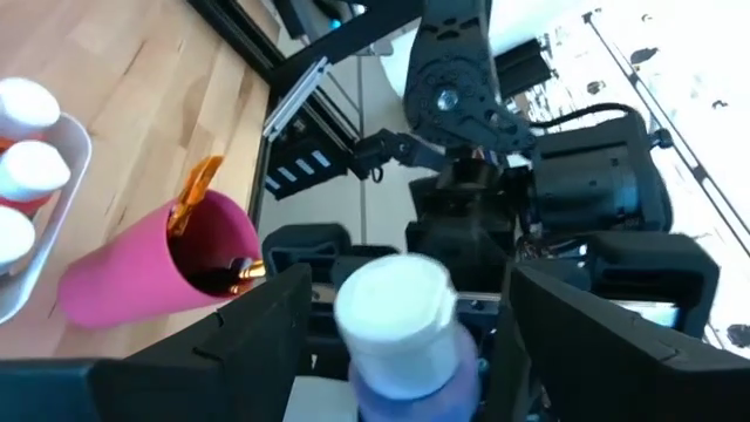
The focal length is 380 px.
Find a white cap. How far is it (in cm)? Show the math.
Position in the image: (394, 305)
Opposite edges: (346, 345), (453, 310)
Apparent size = √((453 − 346)² + (345 − 310)²) = 113 px
Physical size ≈ 2.6 cm
Depth = focal length × physical size ÷ apparent size = 380 × 2.6 ÷ 113 = 8.7 cm
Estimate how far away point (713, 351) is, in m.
0.061
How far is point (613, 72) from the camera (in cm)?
395.6
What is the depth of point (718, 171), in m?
3.052
